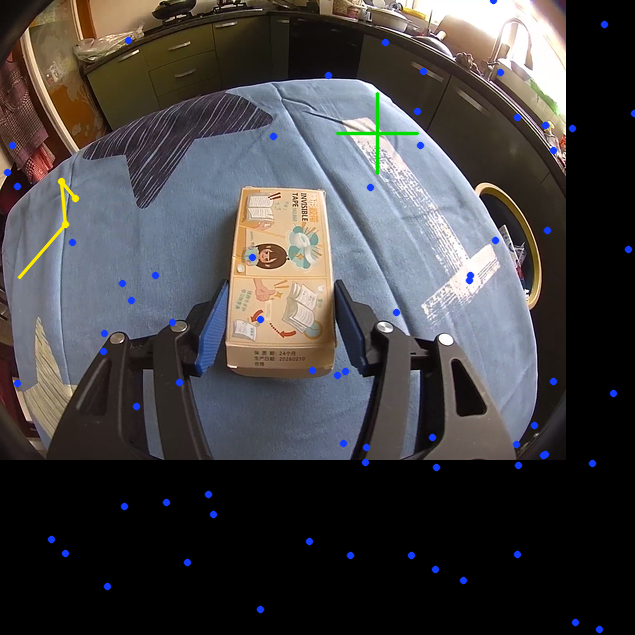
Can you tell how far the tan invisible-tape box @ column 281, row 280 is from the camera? Approx. 11.2 centimetres
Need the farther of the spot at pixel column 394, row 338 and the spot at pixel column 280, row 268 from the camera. The spot at pixel column 280, row 268
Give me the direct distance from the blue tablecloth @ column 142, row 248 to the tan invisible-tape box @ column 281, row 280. Approx. 10.4 centimetres
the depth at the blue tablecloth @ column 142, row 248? Approx. 13.4 centimetres
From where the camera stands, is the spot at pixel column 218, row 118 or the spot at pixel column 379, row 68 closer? The spot at pixel column 218, row 118
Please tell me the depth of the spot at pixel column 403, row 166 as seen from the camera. Approx. 17.4 centimetres
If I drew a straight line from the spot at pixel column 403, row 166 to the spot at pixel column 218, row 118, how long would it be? Approx. 18.3 centimetres
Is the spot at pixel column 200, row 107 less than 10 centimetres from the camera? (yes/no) No
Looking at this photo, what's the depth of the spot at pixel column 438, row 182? Approx. 16.7 centimetres
